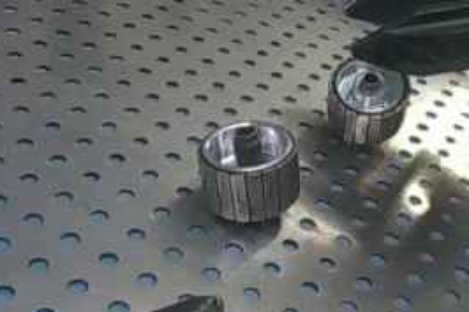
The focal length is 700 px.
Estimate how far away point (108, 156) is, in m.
0.268
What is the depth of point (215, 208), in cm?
25.3
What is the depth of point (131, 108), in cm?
29.6
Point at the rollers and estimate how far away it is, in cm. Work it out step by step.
Pixel: (249, 171)
Edge pixels: (245, 121), (253, 223)
Span in the image = √((253 − 245)² + (223 − 121)²) = 102 px
Actual span ≈ 3.7 cm
Depth = focal length × actual span / span in the image = 700 × 3.7 / 102 = 25.4 cm
